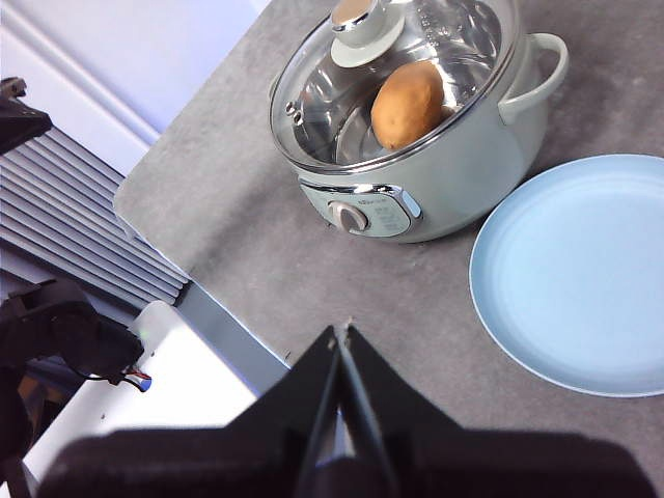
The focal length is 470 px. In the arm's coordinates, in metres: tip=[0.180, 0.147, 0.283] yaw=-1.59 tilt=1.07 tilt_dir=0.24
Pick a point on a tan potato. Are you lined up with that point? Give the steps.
Tan potato: at (407, 109)
Spot straight below the gripper: (501, 494)
Error right in the image ≈ -0.007 m
Error up in the image ≈ 0.307 m
Image right, in the arm's axes = (cos(yaw), sin(yaw)) = (cos(-1.59), sin(-1.59)) = (-0.019, -1.000)
Image up, in the arm's axes = (-sin(yaw), cos(yaw)) = (1.000, -0.019)
Move = error right · image right + error up · image up = -0.007 · (-0.019, -1.000) + 0.307 · (1.000, -0.019) = (0.307, 0.001) m
Goal = tip + move = (0.180, 0.147) + (0.307, 0.001) = (0.487, 0.148) m
Length of the move = √(0.307² + 0.001²) = 0.307 m
Lined up (within 0.02 m)? 0.307 ≥ 0.02, so no
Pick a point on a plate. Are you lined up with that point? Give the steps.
Plate: at (568, 256)
Spot straight below the gripper: (501, 494)
Error right in the image ≈ 0.090 m
Error up in the image ≈ 0.168 m
Image right, in the arm's axes = (cos(yaw), sin(yaw)) = (cos(-1.59), sin(-1.59)) = (-0.019, -1.000)
Image up, in the arm's axes = (-sin(yaw), cos(yaw)) = (1.000, -0.019)
Move = error right · image right + error up · image up = 0.090 · (-0.019, -1.000) + 0.168 · (1.000, -0.019) = (0.166, -0.093) m
Goal = tip + move = (0.180, 0.147) + (0.166, -0.093) = (0.346, 0.054) m
Length of the move = √(0.166² + (-0.093)²) = 0.190 m
Lined up (within 0.02 m)? 0.190 ≥ 0.02, so no
